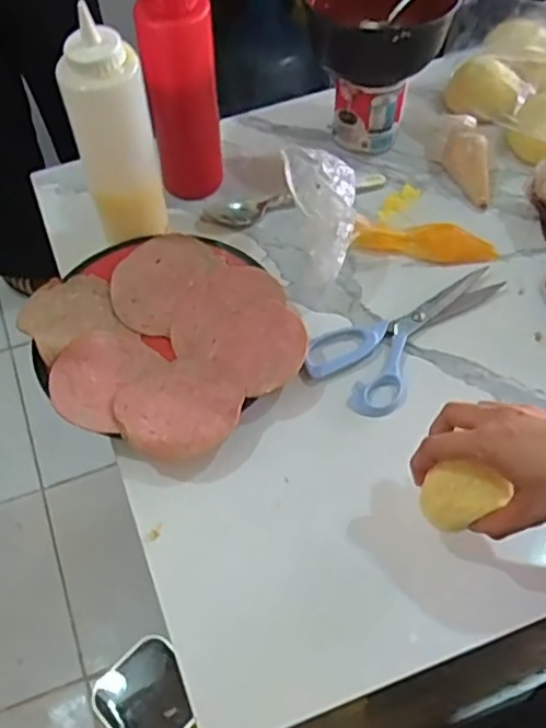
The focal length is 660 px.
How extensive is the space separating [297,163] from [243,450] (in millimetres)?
245

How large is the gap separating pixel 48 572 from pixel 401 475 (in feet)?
3.381

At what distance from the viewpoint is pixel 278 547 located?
19.36 inches

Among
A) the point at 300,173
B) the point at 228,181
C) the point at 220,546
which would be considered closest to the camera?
the point at 220,546

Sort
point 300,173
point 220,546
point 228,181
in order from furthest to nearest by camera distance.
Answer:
1. point 228,181
2. point 300,173
3. point 220,546

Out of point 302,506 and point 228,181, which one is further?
point 228,181

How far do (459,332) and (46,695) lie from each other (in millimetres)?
1069

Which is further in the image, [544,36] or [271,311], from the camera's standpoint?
[544,36]

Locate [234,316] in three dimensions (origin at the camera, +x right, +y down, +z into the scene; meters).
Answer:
(-0.034, -0.041, 0.581)

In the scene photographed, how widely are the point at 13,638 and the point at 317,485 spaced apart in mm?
1020

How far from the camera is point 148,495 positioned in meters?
0.506

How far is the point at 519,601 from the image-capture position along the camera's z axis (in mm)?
462

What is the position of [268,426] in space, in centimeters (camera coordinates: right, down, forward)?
(-0.4, 5.1, 54.2)

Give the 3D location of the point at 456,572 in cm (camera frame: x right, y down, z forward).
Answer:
(13.2, 15.0, 47.8)

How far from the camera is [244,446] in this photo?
0.534 metres

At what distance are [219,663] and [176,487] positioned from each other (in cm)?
13.2

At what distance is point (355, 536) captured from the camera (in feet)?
1.619

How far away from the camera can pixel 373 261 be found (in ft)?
2.098

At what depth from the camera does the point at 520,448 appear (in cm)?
39.3

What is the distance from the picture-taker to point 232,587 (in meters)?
0.478

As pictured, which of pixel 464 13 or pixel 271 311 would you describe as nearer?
pixel 271 311

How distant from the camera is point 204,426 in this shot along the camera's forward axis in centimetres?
50.2

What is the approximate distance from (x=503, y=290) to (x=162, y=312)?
31.1 cm
